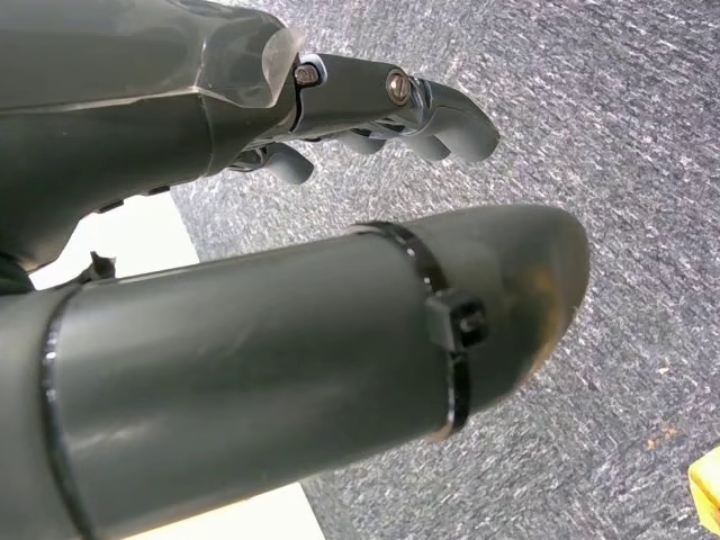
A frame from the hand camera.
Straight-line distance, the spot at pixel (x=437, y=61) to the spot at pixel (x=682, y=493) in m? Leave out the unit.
0.697

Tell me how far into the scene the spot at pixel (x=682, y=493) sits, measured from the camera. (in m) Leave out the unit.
0.545

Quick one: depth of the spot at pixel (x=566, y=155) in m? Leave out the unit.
0.640

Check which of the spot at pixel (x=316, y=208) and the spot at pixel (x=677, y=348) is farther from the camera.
spot at pixel (x=316, y=208)

